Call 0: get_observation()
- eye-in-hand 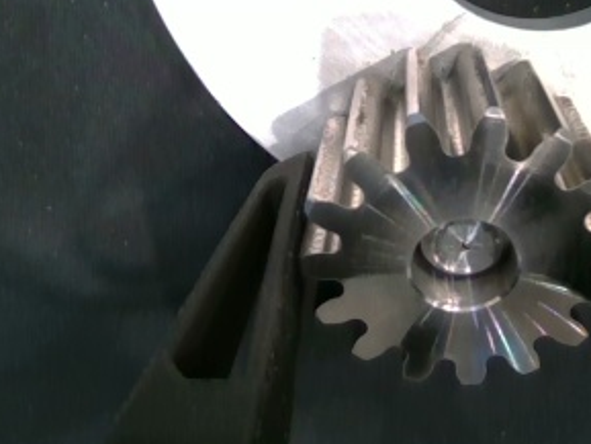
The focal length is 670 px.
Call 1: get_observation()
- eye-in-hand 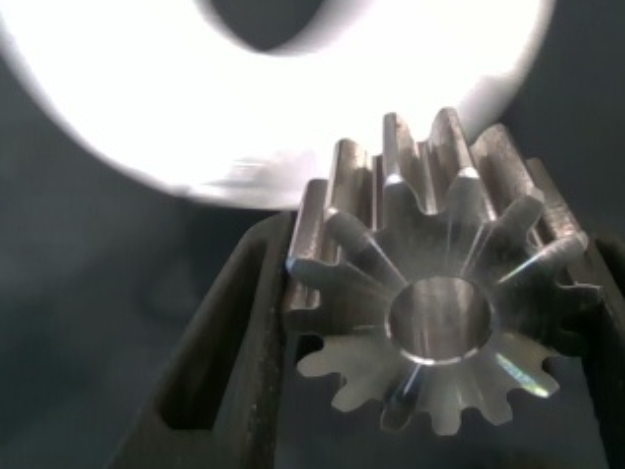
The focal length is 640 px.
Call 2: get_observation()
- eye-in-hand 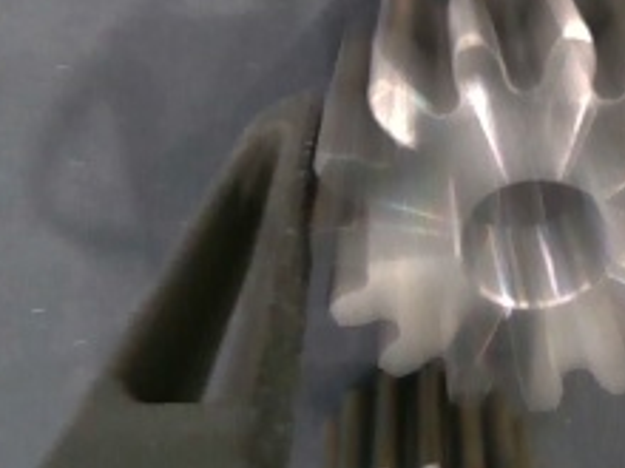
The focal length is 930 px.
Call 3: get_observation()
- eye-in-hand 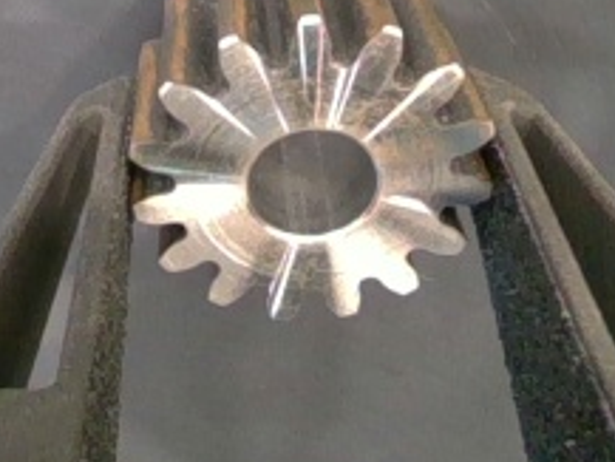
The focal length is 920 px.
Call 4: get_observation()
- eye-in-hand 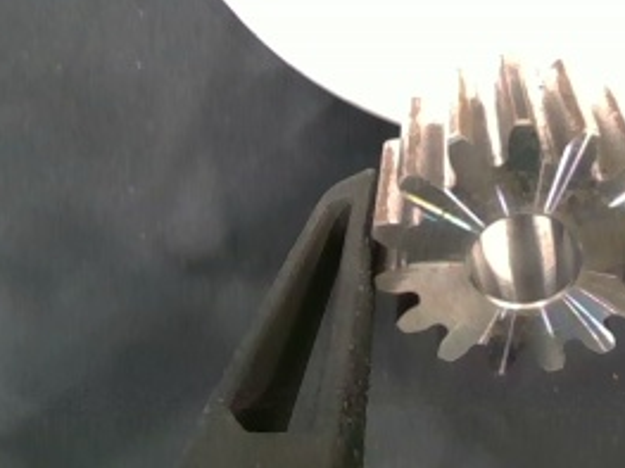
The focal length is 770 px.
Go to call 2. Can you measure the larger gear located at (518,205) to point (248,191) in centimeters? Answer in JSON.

{"estimate_cm": 3.2}

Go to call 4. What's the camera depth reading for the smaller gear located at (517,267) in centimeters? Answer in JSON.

{"estimate_cm": 10.2}

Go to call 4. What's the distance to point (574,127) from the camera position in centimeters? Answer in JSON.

{"estimate_cm": 9.7}

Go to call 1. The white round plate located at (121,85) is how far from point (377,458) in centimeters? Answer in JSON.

{"estimate_cm": 15.1}

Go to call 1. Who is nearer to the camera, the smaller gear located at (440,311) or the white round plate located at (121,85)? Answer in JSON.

{"estimate": "smaller gear"}

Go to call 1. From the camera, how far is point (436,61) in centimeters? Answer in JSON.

{"estimate_cm": 17.3}

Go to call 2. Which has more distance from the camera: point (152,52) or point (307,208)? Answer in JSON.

{"estimate": "point (152,52)"}

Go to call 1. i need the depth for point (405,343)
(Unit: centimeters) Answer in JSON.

{"estimate_cm": 10.2}

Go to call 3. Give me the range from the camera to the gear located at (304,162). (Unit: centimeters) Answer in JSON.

{"estimate_cm": 10.3}

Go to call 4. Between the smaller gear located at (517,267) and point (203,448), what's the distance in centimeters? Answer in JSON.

{"estimate_cm": 4.9}

